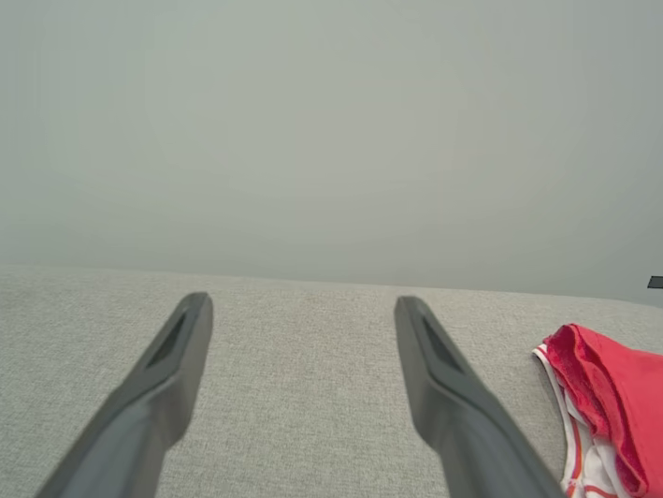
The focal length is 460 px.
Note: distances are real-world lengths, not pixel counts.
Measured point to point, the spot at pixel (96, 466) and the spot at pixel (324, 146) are 62 cm apart.
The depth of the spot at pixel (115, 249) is 77 cm.
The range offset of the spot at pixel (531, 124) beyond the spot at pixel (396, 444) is 34 cm.
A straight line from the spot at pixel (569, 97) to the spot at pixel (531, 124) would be 5 cm long.
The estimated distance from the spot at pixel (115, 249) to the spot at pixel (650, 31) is 81 cm.
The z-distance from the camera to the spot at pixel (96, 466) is 6 cm.
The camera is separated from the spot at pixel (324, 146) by 66 cm.
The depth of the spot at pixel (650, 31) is 57 cm.
